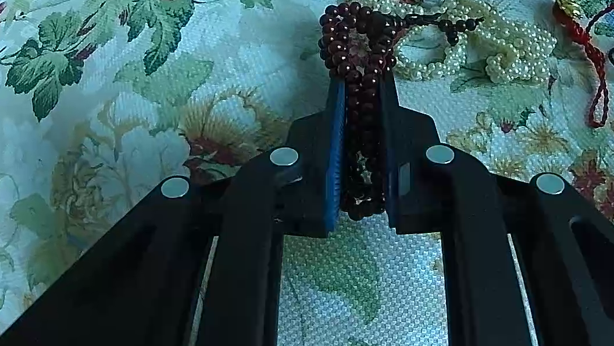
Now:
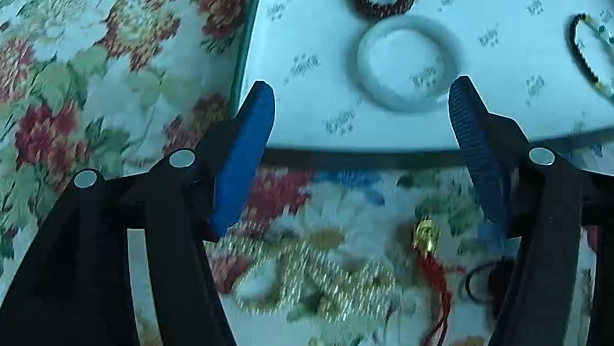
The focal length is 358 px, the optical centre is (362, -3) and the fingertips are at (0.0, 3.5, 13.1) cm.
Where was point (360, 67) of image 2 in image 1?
out of view
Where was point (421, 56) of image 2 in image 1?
out of view
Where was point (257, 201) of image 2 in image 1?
out of view
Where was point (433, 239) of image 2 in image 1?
[575, 10]
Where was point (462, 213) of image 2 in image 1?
[589, 2]
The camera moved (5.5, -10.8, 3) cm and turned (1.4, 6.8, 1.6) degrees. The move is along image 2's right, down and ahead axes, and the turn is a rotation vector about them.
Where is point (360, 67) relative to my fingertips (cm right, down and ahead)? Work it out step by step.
Same point in image 1: out of view, so can't triangulate
Estimated depth ≈ 20.8 cm
Right of the camera = (x − centre x) × depth ÷ focal length = (360 − 362) × 20.8 ÷ 358 = -0.1 cm
Down from the camera = (y − centre y) × depth ÷ focal length = (67 − (-3)) × 20.8 ÷ 358 = 4.1 cm
From the fingertips = (right, down, depth) − fingertips = (-0.1, 4.1, 20.8) − (0.0, 3.5, 13.1) = (-0.1, 0.6, 7.7) cm
Between the fingers? no
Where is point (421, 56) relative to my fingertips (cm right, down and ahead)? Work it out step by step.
Same point in image 1: out of view, so can't triangulate
Estimated depth ≈ 22.4 cm
Right of the camera = (x − centre x) × depth ÷ focal length = (421 − 362) × 22.4 ÷ 358 = 3.7 cm
Down from the camera = (y − centre y) × depth ÷ focal length = (56 − (-3)) × 22.4 ÷ 358 = 3.7 cm
From the fingertips = (right, down, depth) − fingertips = (3.7, 3.7, 22.4) − (0.0, 3.5, 13.1) = (3.7, 0.2, 9.3) cm
Between the fingers? no
